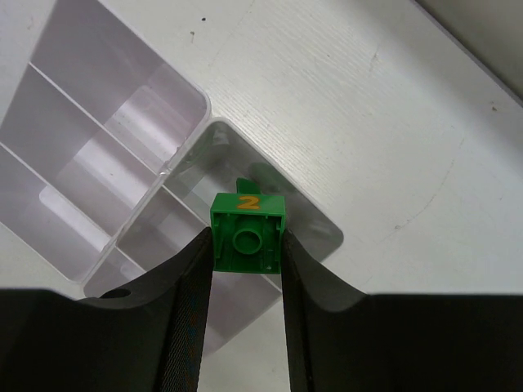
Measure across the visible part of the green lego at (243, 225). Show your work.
Physical size ~ 3.2 cm
Opposite edges: (211, 224), (284, 227)
Apparent size = sqrt((284 - 211)**2 + (227 - 224)**2) = 73 px
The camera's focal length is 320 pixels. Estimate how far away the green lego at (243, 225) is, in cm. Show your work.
Distance from the camera = focal length * physical size / apparent size = 320 * 3.2 / 73 = 14.0 cm
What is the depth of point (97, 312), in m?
0.044
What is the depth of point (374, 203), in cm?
30.7
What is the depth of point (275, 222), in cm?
14.8
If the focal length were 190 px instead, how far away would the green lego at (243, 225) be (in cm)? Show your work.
Distance from the camera = focal length * physical size / apparent size = 190 * 3.2 / 73 = 8.3 cm
